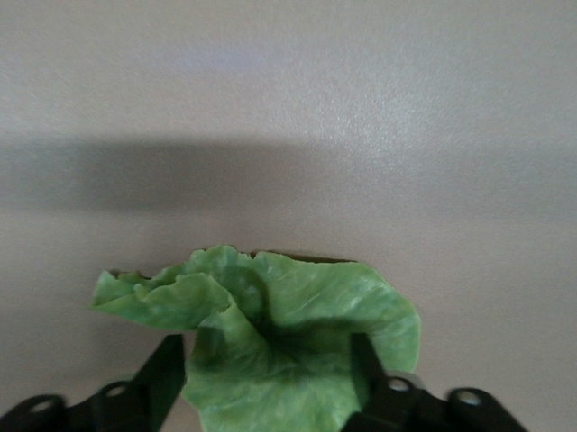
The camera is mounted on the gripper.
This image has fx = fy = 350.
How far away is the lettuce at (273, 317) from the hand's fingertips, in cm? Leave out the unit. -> 2.3
